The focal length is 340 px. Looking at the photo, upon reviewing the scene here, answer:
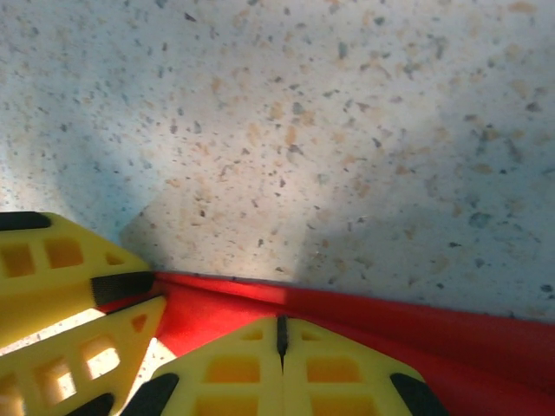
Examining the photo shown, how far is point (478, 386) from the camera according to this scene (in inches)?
2.75

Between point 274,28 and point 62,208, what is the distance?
0.126 meters

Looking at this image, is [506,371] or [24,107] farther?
[24,107]

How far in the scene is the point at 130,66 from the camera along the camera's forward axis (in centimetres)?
10.7

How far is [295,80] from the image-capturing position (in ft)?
0.260

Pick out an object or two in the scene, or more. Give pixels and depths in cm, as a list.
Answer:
- paper (451, 334): 7.1 cm

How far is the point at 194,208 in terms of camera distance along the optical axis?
4.18 inches

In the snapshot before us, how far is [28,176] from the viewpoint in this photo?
159 mm

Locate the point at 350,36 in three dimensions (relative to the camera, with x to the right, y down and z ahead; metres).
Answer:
(0.015, -0.037, 0.071)

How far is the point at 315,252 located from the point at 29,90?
0.141 m

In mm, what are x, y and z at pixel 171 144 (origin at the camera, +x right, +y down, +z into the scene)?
(-33, -21, 105)

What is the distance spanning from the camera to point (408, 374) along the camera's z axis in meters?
0.062

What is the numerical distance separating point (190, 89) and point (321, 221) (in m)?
0.053

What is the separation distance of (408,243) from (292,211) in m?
0.029

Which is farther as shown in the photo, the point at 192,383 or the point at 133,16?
the point at 133,16

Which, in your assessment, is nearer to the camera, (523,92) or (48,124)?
(523,92)

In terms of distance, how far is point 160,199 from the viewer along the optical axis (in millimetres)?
114

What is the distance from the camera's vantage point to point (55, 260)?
10.8cm
